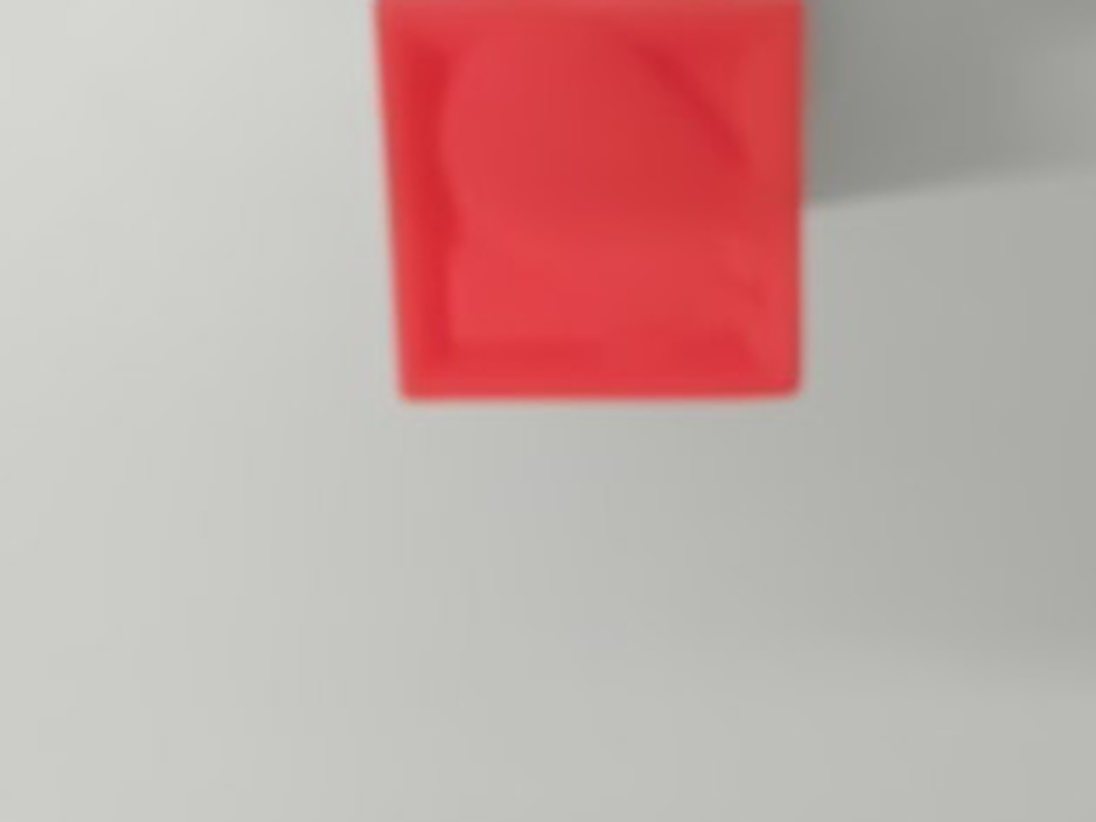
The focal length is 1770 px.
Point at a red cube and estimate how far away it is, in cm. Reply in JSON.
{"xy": [593, 89], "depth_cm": 22.7}
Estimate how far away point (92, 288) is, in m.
0.341
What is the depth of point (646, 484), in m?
0.355
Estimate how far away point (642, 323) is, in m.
0.236
